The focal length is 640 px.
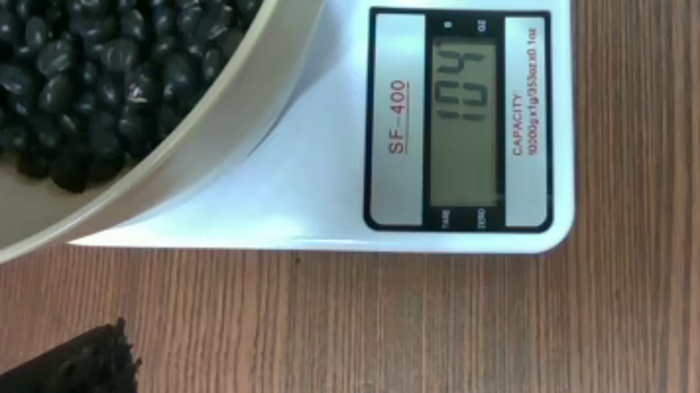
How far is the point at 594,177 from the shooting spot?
0.196m

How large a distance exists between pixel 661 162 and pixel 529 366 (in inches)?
3.03

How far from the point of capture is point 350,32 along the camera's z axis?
19.5 cm

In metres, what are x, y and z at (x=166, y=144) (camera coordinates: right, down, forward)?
(-0.031, -0.009, 0.115)

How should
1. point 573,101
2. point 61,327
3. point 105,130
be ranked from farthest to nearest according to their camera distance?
point 61,327 → point 573,101 → point 105,130

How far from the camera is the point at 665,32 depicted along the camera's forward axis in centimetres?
19.4

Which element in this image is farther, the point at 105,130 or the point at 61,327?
the point at 61,327

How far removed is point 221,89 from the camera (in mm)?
114

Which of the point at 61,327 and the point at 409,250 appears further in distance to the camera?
the point at 61,327

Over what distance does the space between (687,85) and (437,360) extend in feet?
0.392

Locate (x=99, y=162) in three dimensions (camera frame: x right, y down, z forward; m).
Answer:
(-0.066, -0.010, 0.181)

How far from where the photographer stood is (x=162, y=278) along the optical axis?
22.8 centimetres

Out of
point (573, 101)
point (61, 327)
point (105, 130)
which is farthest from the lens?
point (61, 327)

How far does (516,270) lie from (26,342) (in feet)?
0.546

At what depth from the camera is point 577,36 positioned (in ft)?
0.655

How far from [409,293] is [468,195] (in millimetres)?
41

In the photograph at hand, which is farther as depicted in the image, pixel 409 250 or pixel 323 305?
pixel 323 305

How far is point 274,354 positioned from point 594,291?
105mm

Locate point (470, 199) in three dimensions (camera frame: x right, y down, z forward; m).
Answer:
(0.036, 0.001, 0.187)

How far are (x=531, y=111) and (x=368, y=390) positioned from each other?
102 mm

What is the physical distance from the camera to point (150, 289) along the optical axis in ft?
0.749

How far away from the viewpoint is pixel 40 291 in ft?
0.779

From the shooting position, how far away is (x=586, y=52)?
0.199 meters
